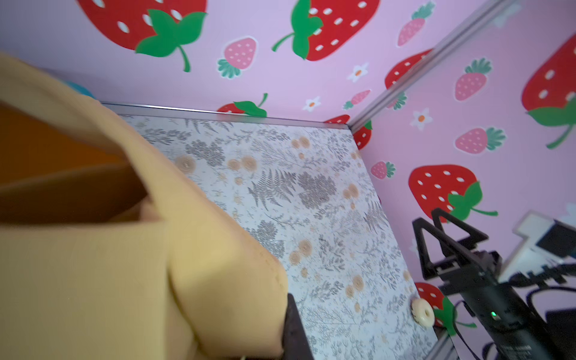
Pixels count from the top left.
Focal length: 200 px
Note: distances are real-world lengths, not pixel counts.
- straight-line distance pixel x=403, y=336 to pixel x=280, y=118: 66.4 centimetres
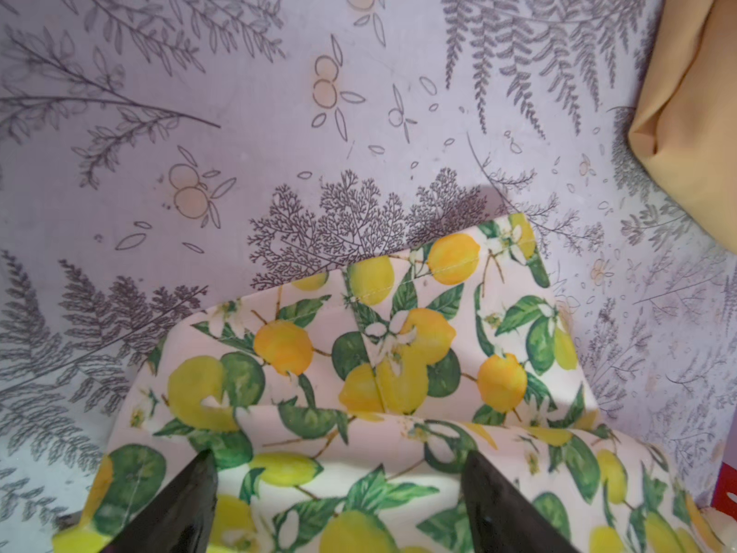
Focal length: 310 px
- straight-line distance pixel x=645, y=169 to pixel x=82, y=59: 29.7 centimetres
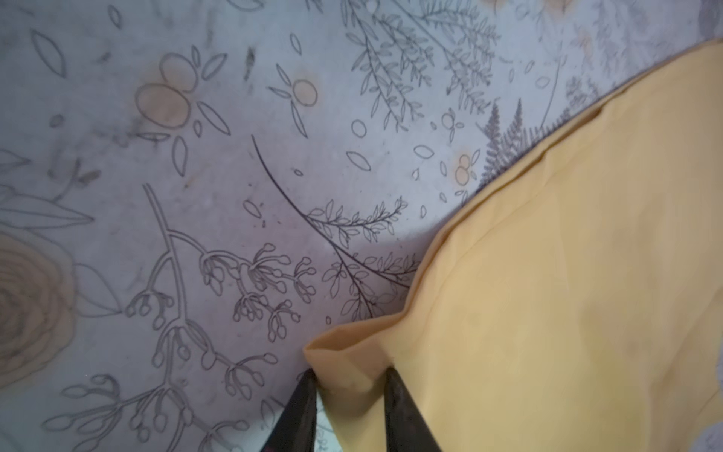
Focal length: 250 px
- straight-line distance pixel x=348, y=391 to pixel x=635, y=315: 23.9 centimetres
